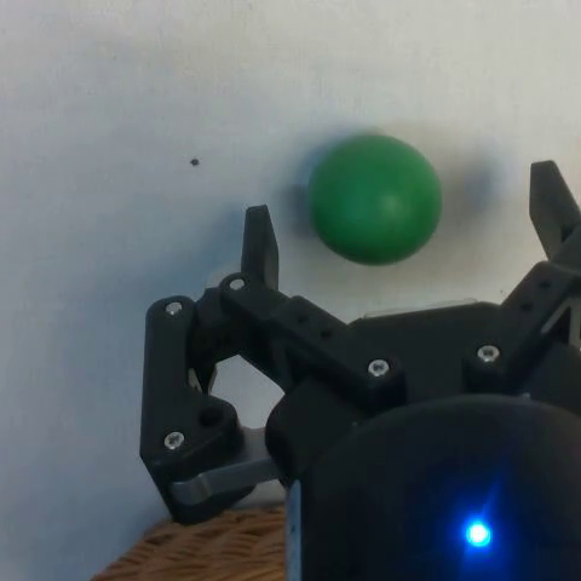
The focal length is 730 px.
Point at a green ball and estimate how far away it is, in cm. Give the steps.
Pixel: (375, 197)
Edge pixels: (316, 166), (432, 234)
Span in the image = √((432 − 316)² + (234 − 166)²) = 134 px
Real span ≈ 4.4 cm
Distance from the camera = focal length × real span ÷ span in the image = 730 × 4.4 ÷ 134 = 24.0 cm
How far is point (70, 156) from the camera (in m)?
0.252
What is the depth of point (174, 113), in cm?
24.5
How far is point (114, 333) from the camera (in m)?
0.295
